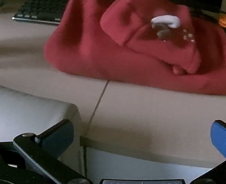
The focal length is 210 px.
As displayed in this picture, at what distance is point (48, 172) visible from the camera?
0.233 ft

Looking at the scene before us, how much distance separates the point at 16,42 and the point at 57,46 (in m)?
0.15

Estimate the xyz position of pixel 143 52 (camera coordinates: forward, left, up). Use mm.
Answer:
(371, -55, 69)

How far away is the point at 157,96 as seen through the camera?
0.35m

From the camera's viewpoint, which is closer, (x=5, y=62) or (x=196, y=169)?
(x=196, y=169)

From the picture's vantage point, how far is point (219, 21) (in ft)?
1.86

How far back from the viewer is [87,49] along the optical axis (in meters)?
0.38

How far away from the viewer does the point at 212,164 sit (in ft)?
0.81

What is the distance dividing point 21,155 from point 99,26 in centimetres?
34.7

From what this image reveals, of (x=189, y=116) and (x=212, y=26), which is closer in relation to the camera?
(x=189, y=116)

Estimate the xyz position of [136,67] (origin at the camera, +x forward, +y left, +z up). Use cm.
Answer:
(36.8, -4.2, 4.2)

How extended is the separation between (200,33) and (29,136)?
42.2 cm

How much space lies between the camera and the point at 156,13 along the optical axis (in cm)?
37.6

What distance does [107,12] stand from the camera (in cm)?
39.0

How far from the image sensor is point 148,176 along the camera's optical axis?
26.7 cm

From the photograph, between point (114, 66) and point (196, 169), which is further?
point (114, 66)

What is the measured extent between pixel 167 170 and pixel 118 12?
28.2 cm
